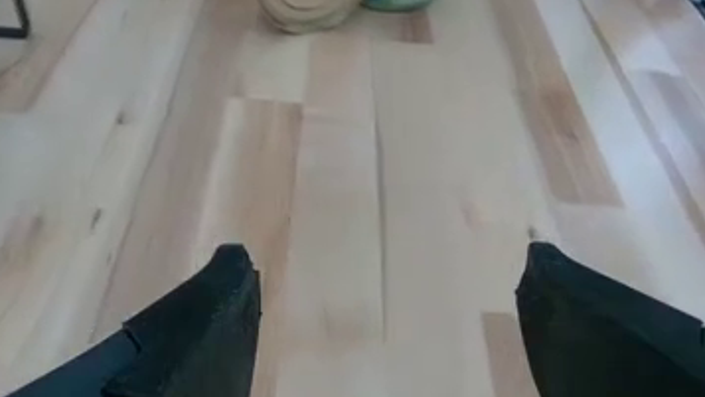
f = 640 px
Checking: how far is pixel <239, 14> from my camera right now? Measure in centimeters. 45.3cm
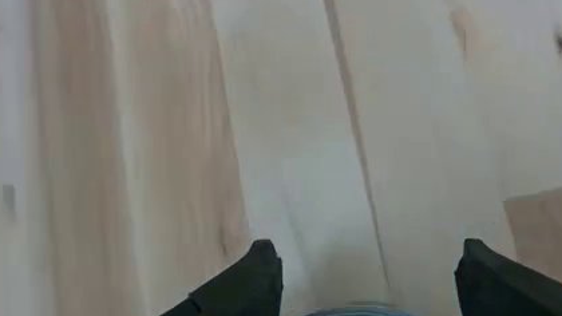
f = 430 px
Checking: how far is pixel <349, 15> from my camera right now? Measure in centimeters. 15.9cm
